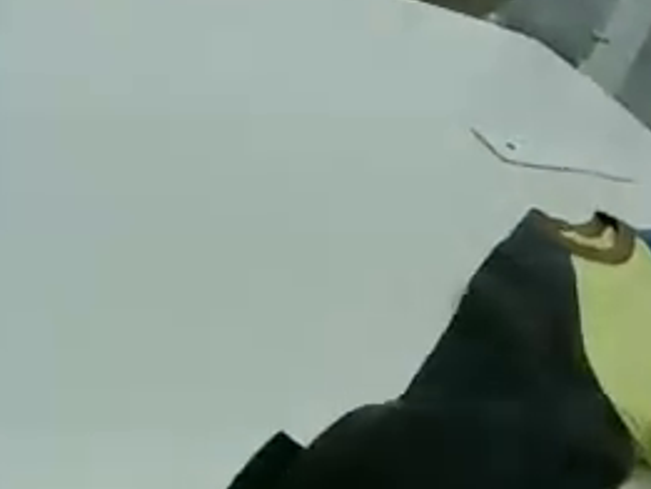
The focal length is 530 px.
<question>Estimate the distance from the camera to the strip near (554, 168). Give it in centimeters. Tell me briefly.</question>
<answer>Around 51.9cm.</answer>
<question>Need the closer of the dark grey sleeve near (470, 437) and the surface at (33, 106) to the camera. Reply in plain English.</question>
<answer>The dark grey sleeve near (470, 437), by the look of it.</answer>
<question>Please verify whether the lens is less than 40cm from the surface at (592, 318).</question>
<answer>yes</answer>
